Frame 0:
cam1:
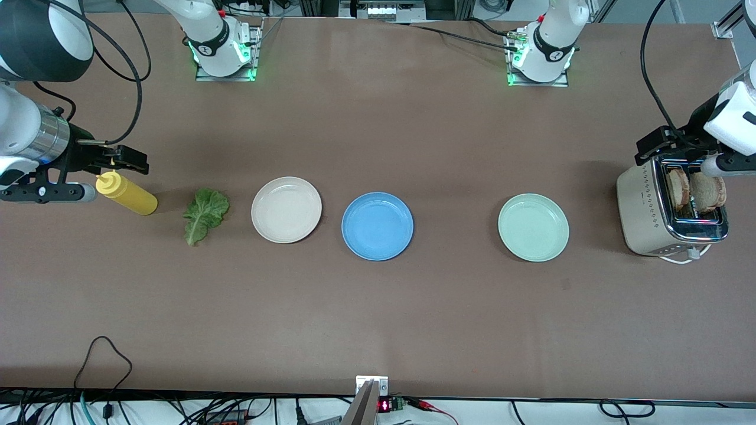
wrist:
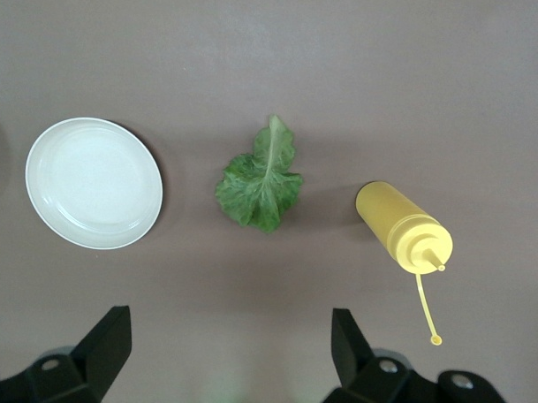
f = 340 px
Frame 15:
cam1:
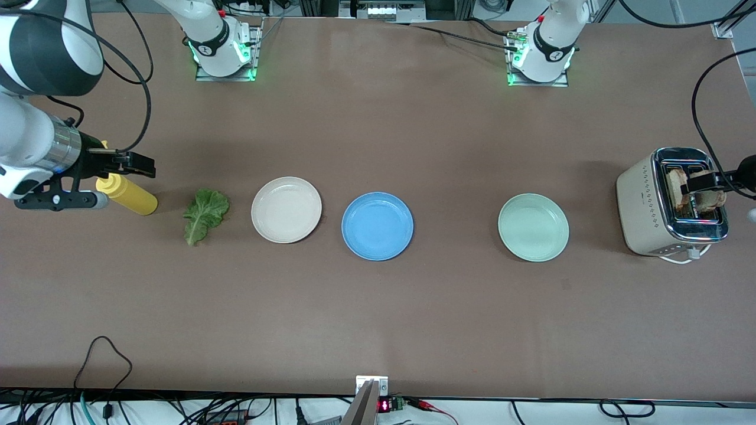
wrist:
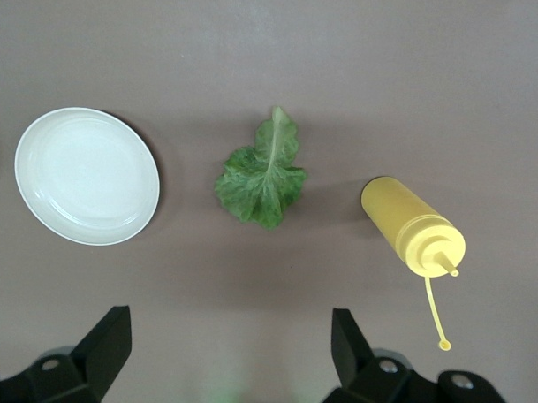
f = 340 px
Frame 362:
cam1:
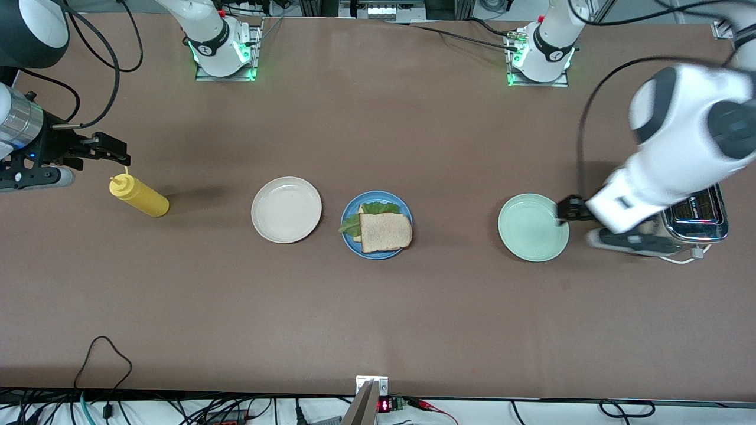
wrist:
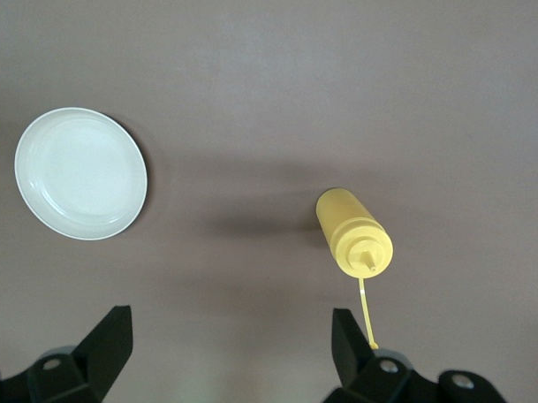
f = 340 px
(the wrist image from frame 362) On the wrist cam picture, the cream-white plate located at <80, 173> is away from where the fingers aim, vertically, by 5 cm up.
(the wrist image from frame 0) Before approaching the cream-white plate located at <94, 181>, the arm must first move 23 cm left and 4 cm up.
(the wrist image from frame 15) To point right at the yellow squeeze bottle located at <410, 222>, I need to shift 17 cm right and 1 cm up.
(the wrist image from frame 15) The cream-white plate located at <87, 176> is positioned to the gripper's left.
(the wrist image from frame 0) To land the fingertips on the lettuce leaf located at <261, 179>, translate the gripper 2 cm right, 4 cm up and 34 cm forward.
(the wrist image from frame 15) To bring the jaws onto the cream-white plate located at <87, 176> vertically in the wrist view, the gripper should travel 4 cm up.
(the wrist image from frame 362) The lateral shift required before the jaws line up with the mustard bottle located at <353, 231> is 11 cm right.
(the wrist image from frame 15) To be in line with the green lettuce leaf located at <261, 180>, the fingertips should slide 2 cm right.
